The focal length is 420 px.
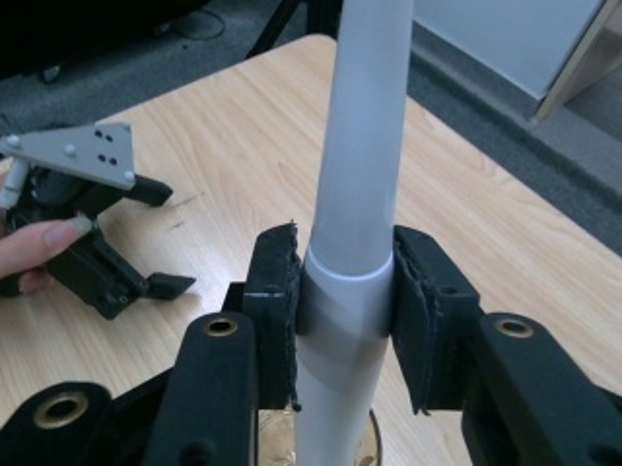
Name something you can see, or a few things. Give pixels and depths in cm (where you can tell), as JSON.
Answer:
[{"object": "amber cup", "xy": [273, 439]}, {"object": "stick", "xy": [360, 146], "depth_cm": 7.7}]

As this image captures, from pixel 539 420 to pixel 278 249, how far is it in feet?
0.190

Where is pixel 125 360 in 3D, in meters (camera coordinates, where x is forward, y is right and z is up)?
(0.307, -0.136, -0.093)

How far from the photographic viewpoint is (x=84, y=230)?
0.865 ft

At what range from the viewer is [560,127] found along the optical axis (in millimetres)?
1346

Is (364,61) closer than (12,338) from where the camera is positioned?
Yes

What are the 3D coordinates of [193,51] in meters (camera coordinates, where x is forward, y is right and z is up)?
(1.497, -0.420, 0.650)

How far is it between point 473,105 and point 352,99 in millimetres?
1496

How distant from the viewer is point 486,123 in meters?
1.368

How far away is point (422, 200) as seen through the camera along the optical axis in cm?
40.5

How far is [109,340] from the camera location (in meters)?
0.314

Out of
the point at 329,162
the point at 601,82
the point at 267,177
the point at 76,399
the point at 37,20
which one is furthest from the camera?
the point at 601,82

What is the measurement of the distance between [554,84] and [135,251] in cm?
134.4

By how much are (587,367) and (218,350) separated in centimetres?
35.5

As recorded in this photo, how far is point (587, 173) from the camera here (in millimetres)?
1247

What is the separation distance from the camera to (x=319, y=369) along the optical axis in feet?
0.327

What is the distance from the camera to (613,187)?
3.994ft

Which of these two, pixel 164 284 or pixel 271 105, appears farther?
pixel 271 105
